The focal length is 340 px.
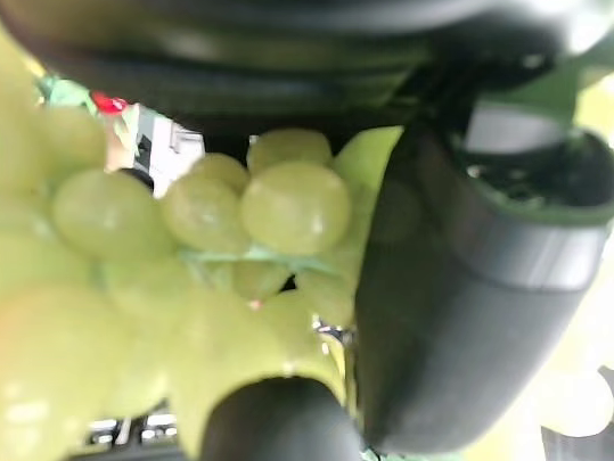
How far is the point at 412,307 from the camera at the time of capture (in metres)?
0.067

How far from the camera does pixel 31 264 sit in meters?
0.064

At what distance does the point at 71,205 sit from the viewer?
0.068 m

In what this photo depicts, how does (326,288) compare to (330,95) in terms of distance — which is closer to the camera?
(330,95)

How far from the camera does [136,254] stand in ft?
0.251

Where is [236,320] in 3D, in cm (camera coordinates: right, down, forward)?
(-1.7, 2.2, 8.2)

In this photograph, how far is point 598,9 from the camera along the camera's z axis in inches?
1.96

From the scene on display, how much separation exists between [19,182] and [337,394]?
9.0cm

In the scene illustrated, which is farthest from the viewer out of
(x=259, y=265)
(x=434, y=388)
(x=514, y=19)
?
(x=259, y=265)

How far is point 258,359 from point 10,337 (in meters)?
0.064

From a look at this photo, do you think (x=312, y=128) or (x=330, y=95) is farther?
(x=312, y=128)

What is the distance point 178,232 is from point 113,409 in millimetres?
76

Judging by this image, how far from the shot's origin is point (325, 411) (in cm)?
9.1

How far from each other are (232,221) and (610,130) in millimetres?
93

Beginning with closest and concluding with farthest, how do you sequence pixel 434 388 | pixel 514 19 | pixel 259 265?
1. pixel 514 19
2. pixel 434 388
3. pixel 259 265

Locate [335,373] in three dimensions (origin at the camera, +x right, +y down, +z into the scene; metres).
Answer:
(0.009, 0.043, 0.102)

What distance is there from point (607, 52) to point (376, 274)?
0.053 m

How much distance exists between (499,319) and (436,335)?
1.1 cm

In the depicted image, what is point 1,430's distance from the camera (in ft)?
0.220

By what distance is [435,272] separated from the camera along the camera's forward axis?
0.062 m

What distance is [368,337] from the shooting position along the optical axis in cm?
7.9

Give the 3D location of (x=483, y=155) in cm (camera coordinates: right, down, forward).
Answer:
(2.9, -1.2, 5.8)
